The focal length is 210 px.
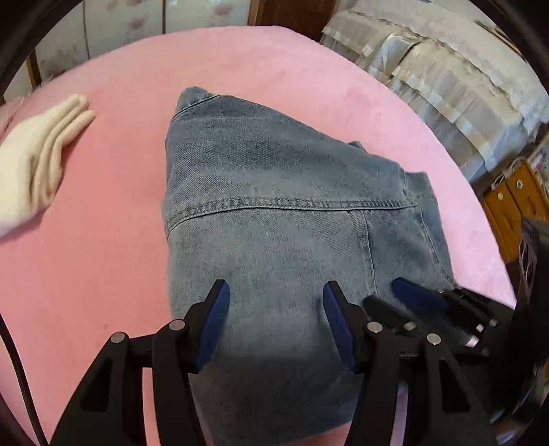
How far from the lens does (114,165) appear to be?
0.654 ft

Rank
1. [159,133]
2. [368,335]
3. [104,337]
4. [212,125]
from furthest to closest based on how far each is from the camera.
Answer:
[159,133] > [212,125] > [104,337] > [368,335]

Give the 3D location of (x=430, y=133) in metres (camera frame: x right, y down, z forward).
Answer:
(0.395, -0.251, 0.380)

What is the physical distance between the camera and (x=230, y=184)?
154mm

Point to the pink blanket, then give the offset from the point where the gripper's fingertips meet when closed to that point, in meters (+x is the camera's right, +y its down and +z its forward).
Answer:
(113,240), offset (-0.152, -0.028, 0.030)

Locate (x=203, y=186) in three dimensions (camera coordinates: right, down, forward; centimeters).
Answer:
(-5.1, -3.5, 15.0)

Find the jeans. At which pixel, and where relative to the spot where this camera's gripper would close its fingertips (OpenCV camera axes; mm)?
[275, 213], offset (2, -49, 22)

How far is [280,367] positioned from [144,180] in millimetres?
216

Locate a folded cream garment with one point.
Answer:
[34,165]

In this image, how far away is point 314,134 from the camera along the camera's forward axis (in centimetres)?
20.0

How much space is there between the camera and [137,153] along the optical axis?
0.693ft

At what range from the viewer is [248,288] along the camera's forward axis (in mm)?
125

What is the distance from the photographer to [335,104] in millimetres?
329

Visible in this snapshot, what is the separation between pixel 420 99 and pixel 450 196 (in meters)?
0.793

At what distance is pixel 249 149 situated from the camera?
6.77 inches

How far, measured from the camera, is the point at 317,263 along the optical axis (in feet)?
0.480

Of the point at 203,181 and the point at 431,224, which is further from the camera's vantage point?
the point at 431,224

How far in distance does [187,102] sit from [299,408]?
0.969ft

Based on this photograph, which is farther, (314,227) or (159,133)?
(159,133)

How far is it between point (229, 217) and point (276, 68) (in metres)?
0.453
